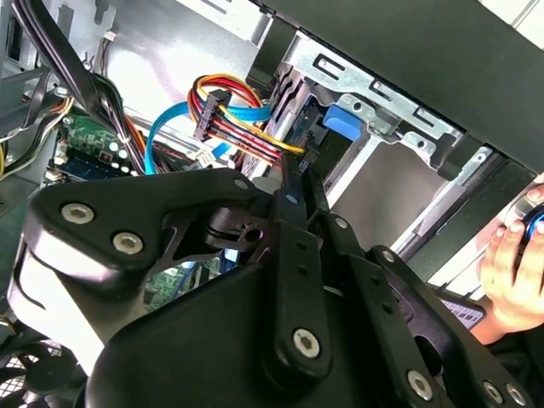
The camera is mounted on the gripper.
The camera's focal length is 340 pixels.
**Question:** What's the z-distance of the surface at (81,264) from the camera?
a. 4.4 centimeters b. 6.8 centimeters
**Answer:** b. 6.8 centimeters

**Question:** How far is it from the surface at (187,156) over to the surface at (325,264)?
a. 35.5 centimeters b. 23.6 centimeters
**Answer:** b. 23.6 centimeters

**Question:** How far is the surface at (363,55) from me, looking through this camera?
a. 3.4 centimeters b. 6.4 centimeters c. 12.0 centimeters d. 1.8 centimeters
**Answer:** c. 12.0 centimeters

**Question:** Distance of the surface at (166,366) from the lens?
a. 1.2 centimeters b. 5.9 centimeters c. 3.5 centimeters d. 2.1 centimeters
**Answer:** b. 5.9 centimeters

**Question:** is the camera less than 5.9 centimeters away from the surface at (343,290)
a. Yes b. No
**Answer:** b. No

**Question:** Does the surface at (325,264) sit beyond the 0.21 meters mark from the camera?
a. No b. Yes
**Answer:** a. No

